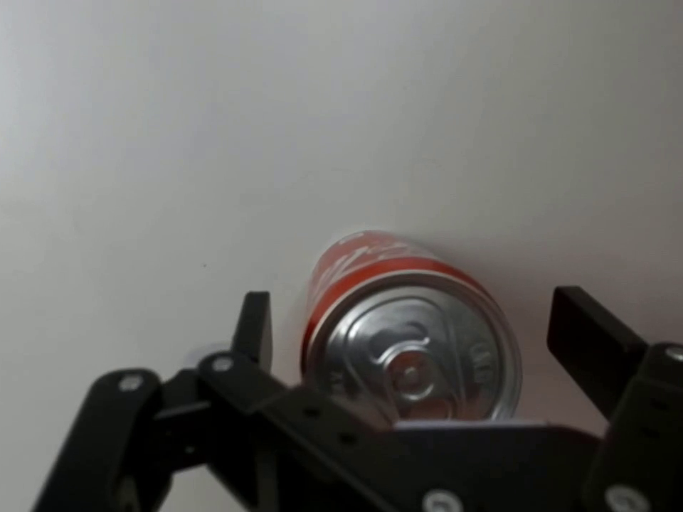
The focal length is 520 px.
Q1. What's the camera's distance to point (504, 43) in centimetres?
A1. That's 21.8 centimetres.

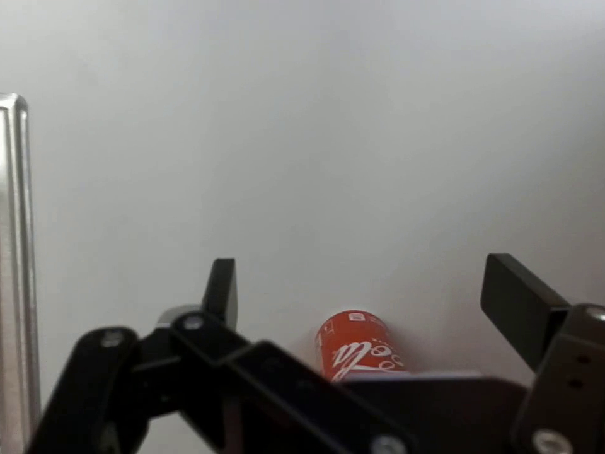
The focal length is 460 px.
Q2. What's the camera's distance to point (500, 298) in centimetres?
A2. That's 15.5 centimetres.

